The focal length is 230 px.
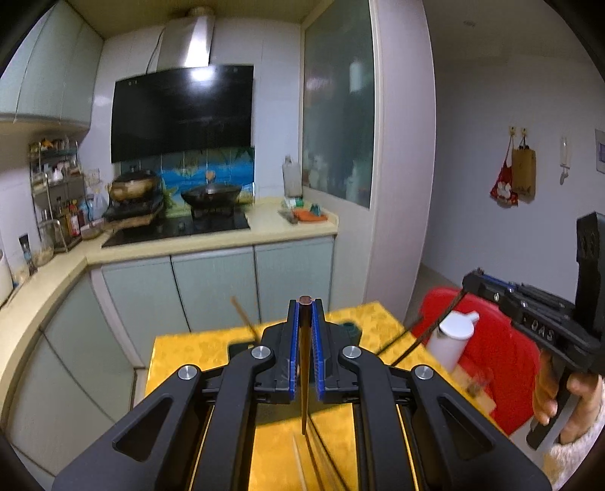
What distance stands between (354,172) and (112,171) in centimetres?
139.7

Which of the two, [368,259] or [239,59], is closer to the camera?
[368,259]

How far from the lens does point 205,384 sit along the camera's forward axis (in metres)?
0.06

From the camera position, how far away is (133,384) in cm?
88.8

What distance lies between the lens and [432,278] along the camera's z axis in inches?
81.42

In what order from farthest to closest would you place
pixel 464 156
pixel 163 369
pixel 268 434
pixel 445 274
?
pixel 445 274, pixel 464 156, pixel 163 369, pixel 268 434

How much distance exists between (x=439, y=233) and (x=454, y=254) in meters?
0.26

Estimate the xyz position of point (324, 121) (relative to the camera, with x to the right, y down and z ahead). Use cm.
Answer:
(11.5, -66.8, 106.7)

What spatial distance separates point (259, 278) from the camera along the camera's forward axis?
103.6 cm

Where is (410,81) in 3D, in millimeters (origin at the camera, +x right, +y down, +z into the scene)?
(411, -646, 638)

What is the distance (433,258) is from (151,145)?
250.3 cm

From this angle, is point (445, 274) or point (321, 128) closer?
point (321, 128)

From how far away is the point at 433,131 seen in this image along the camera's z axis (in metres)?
0.76

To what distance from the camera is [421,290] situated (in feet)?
6.19

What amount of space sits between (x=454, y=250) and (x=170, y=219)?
2250mm

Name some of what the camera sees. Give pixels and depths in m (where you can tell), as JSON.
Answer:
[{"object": "black range hood", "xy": [182, 111], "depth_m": 0.971}, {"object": "brown chopstick", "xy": [303, 378]}]

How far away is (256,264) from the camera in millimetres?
1005

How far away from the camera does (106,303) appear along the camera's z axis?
2.594 feet
